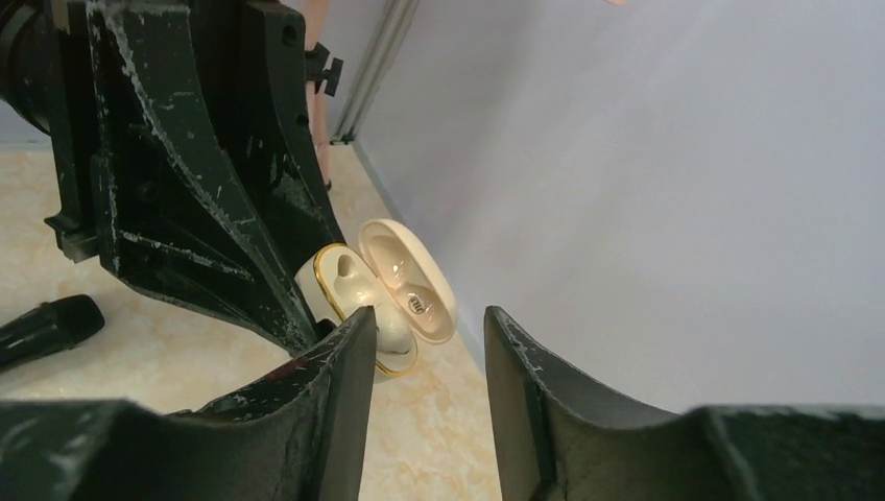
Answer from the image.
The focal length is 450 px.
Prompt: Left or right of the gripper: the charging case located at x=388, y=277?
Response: Left.

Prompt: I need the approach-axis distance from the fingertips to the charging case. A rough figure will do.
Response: Approx. 22 mm.

